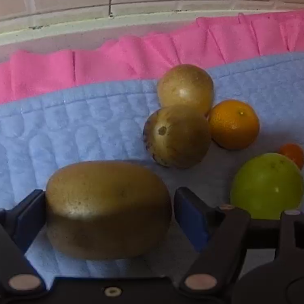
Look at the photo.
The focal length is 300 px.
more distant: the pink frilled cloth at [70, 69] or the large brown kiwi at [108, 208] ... the pink frilled cloth
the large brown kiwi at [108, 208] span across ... 5.9 cm
